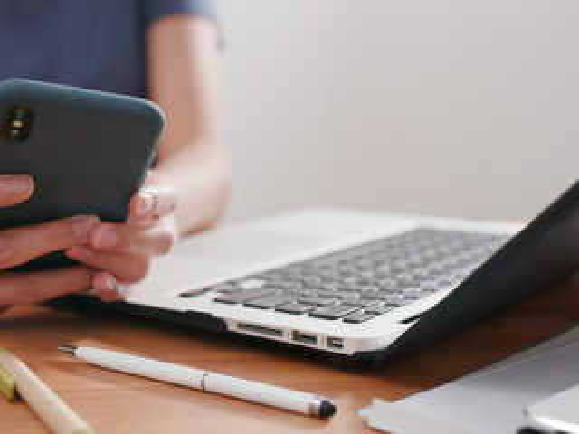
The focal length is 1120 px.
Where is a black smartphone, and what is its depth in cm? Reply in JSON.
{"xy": [64, 154], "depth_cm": 48.4}
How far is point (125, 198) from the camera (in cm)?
52.7
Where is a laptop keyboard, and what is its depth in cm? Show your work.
Location: (362, 277)
Opposite edges: (181, 295), (507, 237)
Size in pixels = √((507 - 181)² + (295 - 237)²) = 331 px
True size ≈ 16.9 cm
Distance = focal length × true size / size in pixels = 1120 × 16.9 / 331 = 57.2 cm
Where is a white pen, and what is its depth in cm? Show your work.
Location: (207, 382)
Opposite edges: (58, 346), (333, 411)
Size in pixels = √((333 - 58)² + (411 - 346)²) = 283 px
True size ≈ 11.2 cm
Distance = focal length × true size / size in pixels = 1120 × 11.2 / 283 = 44.3 cm
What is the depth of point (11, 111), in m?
0.457
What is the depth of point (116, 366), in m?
0.477
